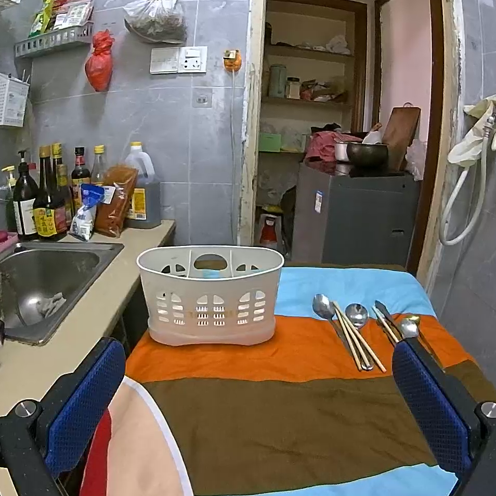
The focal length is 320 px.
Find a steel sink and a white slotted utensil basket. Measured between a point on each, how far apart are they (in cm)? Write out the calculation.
Steel sink: pixel (45, 283), depth ≈ 74.7 cm
White slotted utensil basket: pixel (211, 301), depth ≈ 39.6 cm
Difference in the image plane ≈ 52.9 cm
Depth difference = 74.7 − 39.6 = 35.1 cm
Distance = √(difference in the image plane² + depth difference²) = √(52.9² + 35.1²) = 63.5 cm
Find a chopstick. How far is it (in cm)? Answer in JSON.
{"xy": [386, 326], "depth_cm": 50.1}
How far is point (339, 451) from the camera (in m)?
0.274
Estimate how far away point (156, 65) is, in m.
0.812
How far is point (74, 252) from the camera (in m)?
0.735
